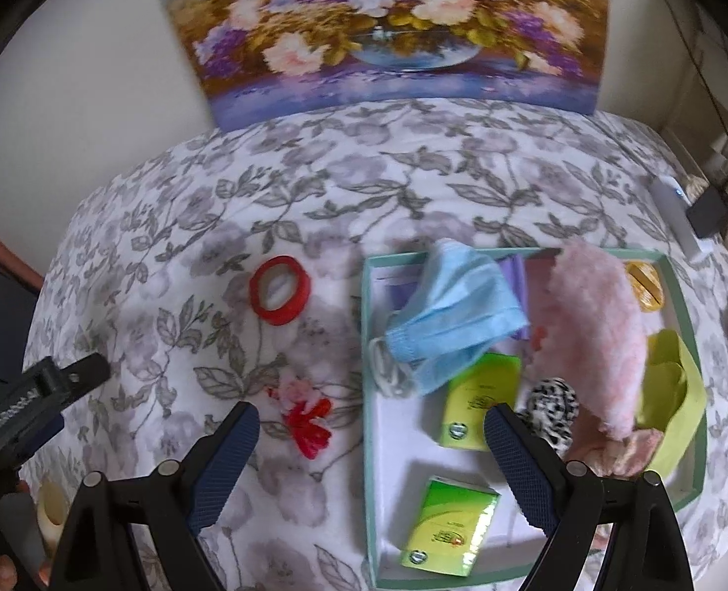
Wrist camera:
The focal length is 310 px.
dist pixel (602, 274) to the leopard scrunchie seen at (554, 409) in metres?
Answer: 0.096 m
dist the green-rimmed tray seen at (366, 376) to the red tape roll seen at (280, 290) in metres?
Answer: 0.118 m
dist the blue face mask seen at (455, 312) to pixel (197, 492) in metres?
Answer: 0.151 m
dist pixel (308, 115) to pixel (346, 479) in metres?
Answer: 0.443 m
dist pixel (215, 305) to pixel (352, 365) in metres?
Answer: 0.148 m
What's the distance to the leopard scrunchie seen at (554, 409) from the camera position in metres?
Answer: 0.122 m
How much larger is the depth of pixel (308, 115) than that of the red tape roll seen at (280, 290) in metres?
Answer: 0.122 m
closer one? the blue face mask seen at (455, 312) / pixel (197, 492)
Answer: pixel (197, 492)
